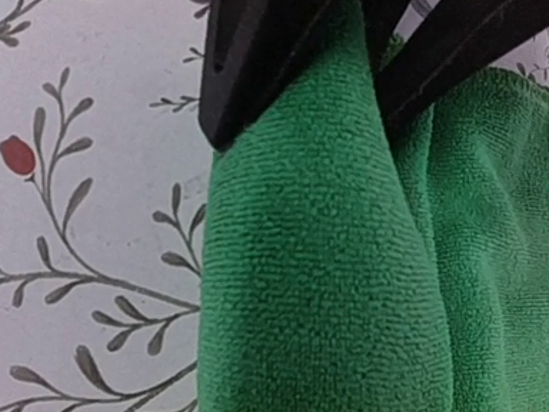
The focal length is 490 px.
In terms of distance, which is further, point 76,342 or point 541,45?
point 541,45

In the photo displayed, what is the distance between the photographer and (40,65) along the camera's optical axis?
0.109 metres

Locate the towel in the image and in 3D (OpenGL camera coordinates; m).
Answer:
(538, 261), at (0.088, -0.018, -0.146)

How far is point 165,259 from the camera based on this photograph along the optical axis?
11.1cm

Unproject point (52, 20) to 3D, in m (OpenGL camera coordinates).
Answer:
(-0.058, 0.048, -0.112)

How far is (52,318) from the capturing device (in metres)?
0.099

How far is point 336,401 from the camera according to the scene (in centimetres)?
7.5

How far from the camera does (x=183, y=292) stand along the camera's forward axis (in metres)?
0.111

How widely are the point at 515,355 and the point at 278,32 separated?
117 millimetres

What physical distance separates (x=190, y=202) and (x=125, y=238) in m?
0.018

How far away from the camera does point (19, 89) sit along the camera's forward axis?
106 millimetres

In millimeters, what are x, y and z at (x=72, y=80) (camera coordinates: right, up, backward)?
(-50, 31, -111)

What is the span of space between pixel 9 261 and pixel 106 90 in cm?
4.7

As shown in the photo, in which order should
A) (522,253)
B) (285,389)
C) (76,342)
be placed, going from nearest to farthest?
(285,389) < (76,342) < (522,253)

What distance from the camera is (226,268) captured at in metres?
0.083

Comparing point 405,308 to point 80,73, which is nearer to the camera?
point 405,308

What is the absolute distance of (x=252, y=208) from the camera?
0.083m

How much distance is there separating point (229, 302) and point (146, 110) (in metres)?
0.059
